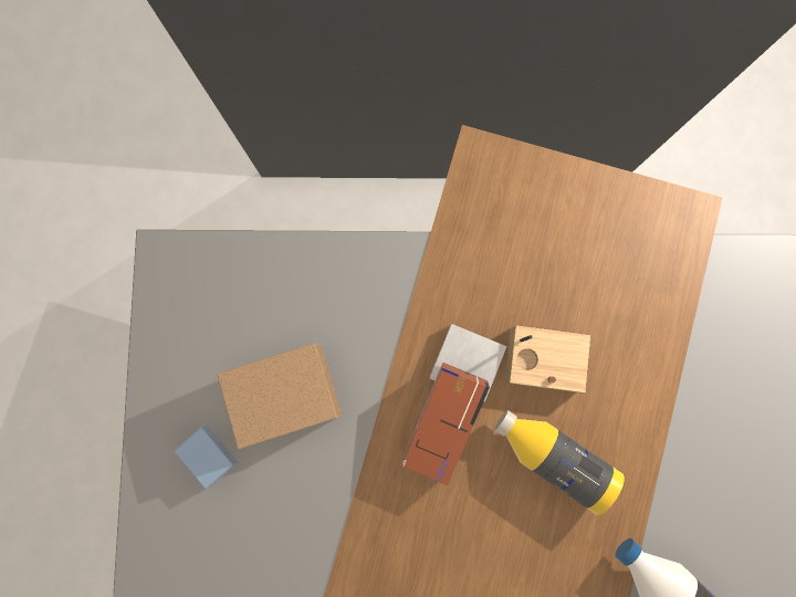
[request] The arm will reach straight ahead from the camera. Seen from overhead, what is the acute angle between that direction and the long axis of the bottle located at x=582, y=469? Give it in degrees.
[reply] 56
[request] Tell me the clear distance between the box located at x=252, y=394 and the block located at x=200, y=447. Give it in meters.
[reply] 0.027
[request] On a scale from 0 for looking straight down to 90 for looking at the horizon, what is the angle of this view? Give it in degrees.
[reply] 8
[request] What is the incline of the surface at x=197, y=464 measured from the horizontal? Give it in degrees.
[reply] 0
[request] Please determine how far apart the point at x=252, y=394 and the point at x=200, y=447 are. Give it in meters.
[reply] 0.108
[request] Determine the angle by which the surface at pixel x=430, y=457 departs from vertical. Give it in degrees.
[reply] 78
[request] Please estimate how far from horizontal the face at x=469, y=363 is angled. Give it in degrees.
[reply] 0
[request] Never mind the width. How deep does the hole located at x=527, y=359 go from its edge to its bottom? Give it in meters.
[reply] 0.011
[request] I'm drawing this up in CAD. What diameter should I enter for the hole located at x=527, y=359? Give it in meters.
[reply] 0.027
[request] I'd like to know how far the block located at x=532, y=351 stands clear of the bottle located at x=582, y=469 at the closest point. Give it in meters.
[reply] 0.033
